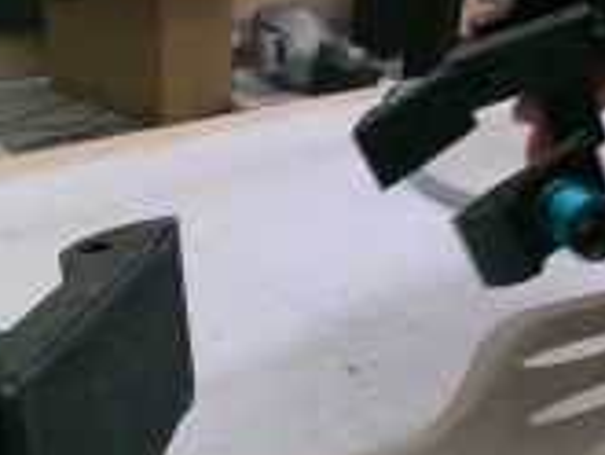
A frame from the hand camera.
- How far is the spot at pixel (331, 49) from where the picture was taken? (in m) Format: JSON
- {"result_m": 2.624}
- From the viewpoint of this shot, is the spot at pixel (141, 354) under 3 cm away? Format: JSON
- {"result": false}
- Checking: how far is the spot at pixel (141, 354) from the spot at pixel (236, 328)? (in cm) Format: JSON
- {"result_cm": 25.6}
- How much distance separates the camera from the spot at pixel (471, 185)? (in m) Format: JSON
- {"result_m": 0.466}
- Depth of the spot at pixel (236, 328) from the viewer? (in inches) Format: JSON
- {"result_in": 13.4}
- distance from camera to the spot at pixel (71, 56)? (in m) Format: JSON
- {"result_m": 2.540}
